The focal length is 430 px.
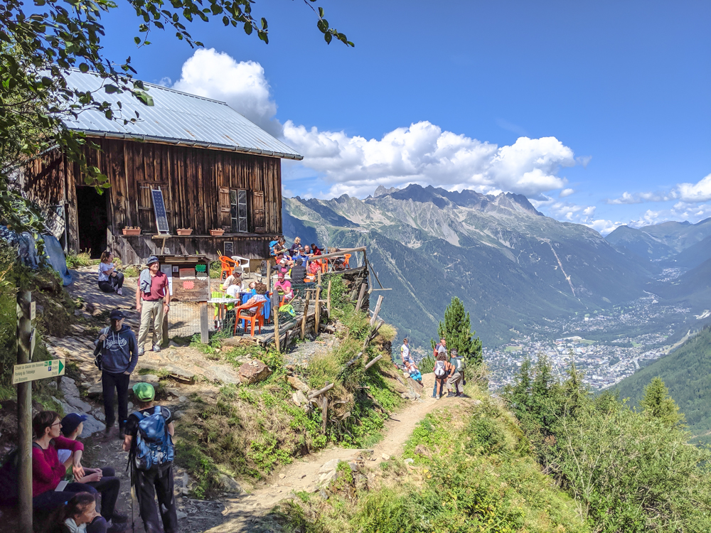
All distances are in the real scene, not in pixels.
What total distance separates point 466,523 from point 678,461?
12316 millimetres

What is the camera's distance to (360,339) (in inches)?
637

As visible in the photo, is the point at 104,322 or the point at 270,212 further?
the point at 270,212

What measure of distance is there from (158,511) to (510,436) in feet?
42.3

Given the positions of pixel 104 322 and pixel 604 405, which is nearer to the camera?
pixel 104 322

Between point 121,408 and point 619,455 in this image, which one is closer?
point 121,408

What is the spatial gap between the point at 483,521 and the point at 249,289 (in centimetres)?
832

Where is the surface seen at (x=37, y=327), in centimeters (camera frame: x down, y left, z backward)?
(100, 519, -696)

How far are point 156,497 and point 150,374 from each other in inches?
138

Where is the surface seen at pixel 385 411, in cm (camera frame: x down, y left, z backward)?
(490, -100, -1445)

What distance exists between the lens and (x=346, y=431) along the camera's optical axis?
11.4 m

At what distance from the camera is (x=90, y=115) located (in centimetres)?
1602

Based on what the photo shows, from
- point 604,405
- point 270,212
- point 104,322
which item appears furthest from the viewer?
point 604,405

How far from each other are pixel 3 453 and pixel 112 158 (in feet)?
47.5

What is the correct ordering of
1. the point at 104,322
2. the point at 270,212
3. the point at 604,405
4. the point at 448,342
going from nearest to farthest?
the point at 104,322 → the point at 270,212 → the point at 604,405 → the point at 448,342

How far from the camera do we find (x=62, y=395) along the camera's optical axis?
6660 mm

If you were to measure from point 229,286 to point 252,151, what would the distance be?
367 inches

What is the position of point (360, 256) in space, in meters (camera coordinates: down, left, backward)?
(-0.55, -0.31, -24.45)

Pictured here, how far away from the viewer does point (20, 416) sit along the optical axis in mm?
3668

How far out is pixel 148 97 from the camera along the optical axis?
2908 millimetres

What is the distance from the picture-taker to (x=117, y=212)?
16781 millimetres

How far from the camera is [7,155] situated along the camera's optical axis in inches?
190

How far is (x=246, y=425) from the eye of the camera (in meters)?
8.38
